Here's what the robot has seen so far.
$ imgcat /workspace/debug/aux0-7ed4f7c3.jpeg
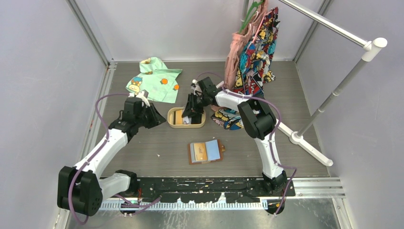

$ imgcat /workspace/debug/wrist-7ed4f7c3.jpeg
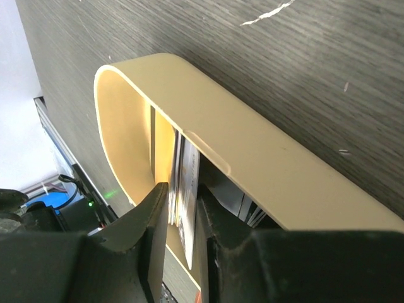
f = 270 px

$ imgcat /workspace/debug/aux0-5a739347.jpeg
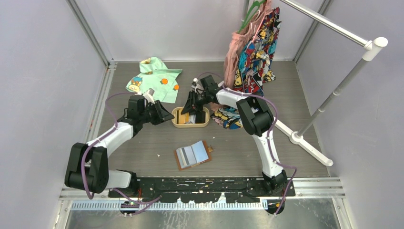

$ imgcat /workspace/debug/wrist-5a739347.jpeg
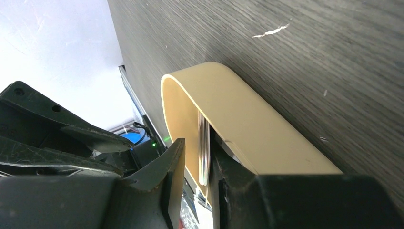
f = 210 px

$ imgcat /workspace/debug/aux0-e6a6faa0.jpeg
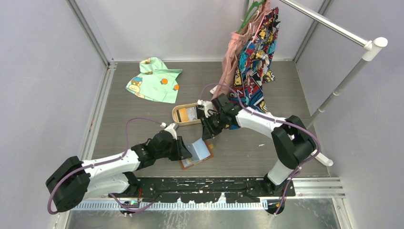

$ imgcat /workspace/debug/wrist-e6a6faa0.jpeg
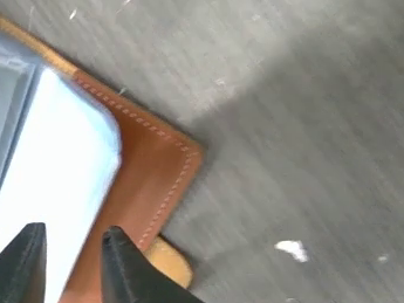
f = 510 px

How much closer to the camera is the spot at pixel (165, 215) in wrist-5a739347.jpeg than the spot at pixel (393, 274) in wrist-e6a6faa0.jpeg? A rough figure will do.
11 cm.

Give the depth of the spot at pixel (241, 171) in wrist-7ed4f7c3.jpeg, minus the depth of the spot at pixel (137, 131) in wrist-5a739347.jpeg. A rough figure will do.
-62 cm.

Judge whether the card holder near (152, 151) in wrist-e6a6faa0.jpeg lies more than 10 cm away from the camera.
Yes.

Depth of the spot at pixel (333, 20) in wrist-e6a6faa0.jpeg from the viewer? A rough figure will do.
16 cm.

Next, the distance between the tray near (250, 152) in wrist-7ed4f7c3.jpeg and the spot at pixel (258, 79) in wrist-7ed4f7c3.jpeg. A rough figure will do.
4 cm.

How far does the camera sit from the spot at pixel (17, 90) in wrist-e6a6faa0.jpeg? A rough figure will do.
19 cm.

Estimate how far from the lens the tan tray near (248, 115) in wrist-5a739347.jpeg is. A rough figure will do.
11 cm.

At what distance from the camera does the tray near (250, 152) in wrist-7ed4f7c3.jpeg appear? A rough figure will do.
10 cm.

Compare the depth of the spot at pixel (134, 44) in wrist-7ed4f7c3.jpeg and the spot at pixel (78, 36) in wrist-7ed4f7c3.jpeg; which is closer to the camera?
The spot at pixel (134, 44) in wrist-7ed4f7c3.jpeg.

